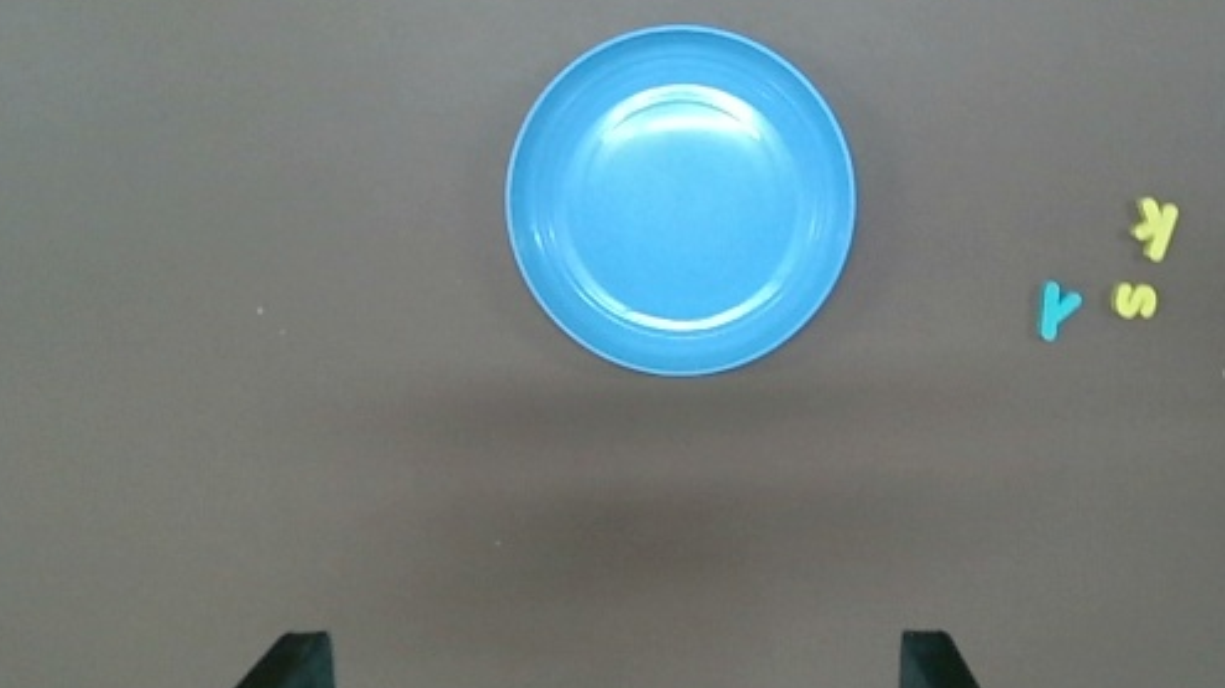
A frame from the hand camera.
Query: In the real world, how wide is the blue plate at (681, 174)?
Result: 19.6 cm
